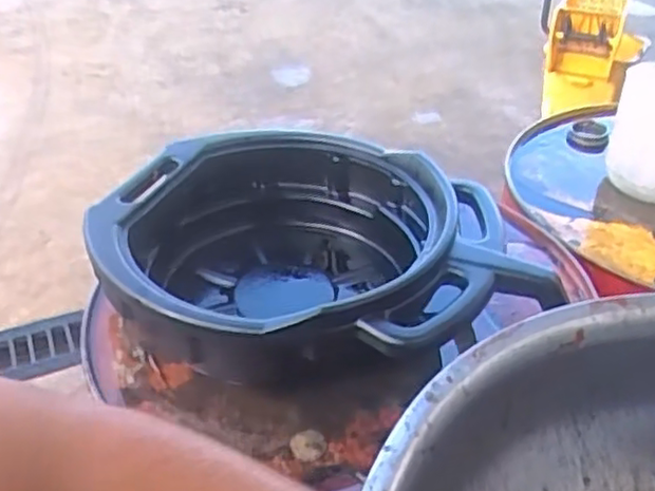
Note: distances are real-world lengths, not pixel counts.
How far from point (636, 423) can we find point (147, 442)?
0.462 m

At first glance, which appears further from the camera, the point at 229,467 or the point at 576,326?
the point at 576,326

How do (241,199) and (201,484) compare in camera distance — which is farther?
(241,199)

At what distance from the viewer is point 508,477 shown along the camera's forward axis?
23.27 inches

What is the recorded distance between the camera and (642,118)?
106.5 cm

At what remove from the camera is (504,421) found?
0.577m

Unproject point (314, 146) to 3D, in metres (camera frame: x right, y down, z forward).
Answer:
(-0.018, -0.132, 0.952)

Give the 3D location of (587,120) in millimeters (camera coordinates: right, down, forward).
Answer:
(472, -226, 1298)

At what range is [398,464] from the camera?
47.9 centimetres

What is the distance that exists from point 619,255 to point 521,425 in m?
0.468

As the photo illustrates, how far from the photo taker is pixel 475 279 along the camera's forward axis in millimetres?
712

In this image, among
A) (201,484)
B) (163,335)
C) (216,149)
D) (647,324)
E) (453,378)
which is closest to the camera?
(201,484)

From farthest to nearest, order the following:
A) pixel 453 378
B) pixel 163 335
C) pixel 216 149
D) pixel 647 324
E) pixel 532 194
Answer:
pixel 532 194 > pixel 216 149 > pixel 163 335 > pixel 647 324 > pixel 453 378

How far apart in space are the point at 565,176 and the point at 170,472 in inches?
38.27

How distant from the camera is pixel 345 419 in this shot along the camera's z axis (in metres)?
0.706

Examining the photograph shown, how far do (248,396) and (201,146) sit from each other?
0.349 meters

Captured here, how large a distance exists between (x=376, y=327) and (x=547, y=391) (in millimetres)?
155

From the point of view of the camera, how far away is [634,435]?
2.028 feet

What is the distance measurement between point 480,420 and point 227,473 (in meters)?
0.278

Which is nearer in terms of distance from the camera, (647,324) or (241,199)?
(647,324)

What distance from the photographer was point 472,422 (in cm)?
54.3

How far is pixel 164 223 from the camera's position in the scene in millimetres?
954

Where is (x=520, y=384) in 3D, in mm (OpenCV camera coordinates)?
(153, 111, 569)
